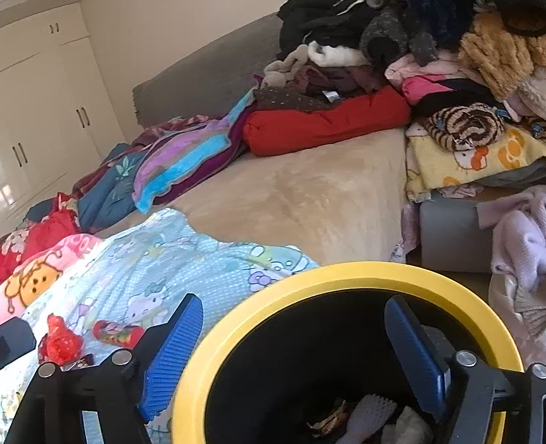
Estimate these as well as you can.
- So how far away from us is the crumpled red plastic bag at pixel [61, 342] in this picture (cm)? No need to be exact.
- ~31 centimetres.
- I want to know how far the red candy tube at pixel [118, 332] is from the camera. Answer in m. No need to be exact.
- ~0.32 metres.
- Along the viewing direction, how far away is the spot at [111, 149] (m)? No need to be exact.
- ~2.75 metres.
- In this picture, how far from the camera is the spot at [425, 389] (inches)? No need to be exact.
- ~3 inches.
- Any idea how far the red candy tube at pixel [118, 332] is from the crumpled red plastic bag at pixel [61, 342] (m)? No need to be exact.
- ~0.11 metres.
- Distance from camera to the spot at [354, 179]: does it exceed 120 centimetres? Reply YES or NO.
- NO.
